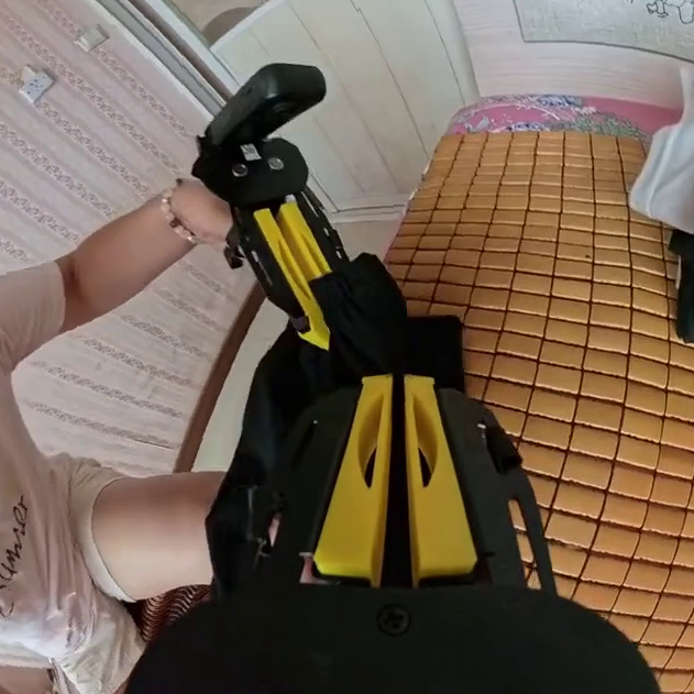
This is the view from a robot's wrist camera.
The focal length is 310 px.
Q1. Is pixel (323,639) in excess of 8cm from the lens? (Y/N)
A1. N

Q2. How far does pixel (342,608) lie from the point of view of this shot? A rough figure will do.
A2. About 4cm

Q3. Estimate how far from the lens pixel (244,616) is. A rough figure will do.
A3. About 4cm

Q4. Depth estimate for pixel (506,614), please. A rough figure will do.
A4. About 4cm

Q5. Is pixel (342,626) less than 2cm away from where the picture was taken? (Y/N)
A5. N

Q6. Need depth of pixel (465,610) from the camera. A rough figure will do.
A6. About 4cm

